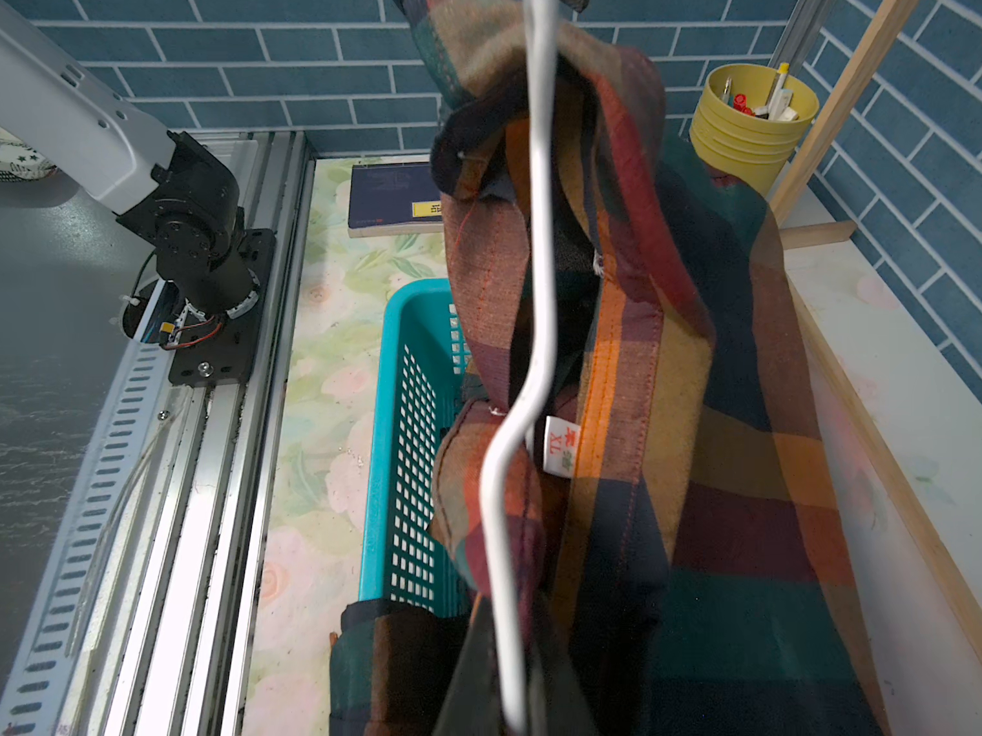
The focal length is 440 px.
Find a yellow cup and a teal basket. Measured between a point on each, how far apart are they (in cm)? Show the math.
Yellow cup: pixel (743, 145), depth ≈ 45.4 cm
Teal basket: pixel (407, 567), depth ≈ 28.4 cm
Gap across the image ≈ 45.9 cm
Depth gap = 45.4 - 28.4 = 17.0 cm
Total distance = √(gap across the image² + depth gap²) = √(45.9² + 17.0²) = 48.9 cm
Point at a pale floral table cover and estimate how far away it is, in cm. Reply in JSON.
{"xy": [356, 272], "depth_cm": 51.2}
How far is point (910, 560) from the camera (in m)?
0.375
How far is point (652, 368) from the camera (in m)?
0.124
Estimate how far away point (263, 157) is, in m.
0.607
